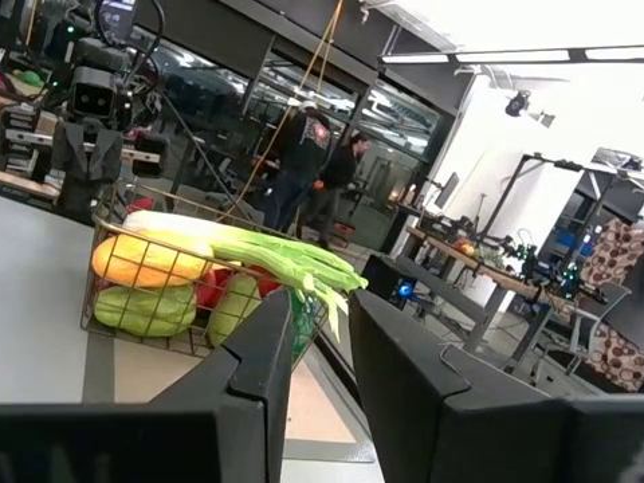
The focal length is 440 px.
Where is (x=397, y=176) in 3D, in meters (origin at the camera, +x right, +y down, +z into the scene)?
(0.866, -0.755, 5.141)

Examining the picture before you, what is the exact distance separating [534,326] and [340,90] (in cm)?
283.8

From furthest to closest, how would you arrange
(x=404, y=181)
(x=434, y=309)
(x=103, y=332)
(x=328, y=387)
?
(x=404, y=181), (x=434, y=309), (x=328, y=387), (x=103, y=332)

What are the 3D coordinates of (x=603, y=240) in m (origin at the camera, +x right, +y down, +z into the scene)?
(2.637, -0.008, 4.300)

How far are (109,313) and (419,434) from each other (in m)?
0.41

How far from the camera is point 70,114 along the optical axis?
0.50m

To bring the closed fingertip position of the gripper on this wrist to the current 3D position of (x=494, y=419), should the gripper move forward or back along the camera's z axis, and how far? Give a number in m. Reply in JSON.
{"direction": "back", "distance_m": 0.058}

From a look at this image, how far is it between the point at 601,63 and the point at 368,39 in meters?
2.21

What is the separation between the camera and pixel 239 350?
0.07 metres

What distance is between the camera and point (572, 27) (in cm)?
321.2

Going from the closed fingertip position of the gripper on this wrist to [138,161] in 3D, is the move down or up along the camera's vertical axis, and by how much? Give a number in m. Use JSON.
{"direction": "up", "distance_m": 0.119}

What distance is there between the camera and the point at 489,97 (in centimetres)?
489.3

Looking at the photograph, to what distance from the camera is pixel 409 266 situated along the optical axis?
369.5 centimetres

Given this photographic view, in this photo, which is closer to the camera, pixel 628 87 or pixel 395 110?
pixel 628 87

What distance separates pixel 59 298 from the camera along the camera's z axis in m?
0.45

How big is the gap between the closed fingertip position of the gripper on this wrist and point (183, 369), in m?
0.37

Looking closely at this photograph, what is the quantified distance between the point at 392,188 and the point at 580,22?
2426 mm

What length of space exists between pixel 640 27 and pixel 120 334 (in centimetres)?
366.8

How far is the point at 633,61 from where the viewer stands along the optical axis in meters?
2.91

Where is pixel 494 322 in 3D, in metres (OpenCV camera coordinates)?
(1.217, 0.575, 3.205)

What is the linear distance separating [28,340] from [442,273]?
368.8 cm

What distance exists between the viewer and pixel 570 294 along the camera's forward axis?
349.7 cm

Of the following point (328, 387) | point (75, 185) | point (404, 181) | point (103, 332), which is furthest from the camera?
point (404, 181)

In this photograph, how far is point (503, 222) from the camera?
153.09 inches

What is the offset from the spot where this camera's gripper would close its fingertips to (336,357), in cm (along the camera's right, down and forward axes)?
(1.6, 13.8, 48.3)

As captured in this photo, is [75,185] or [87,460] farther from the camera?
[75,185]

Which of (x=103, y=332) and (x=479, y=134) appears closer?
(x=103, y=332)
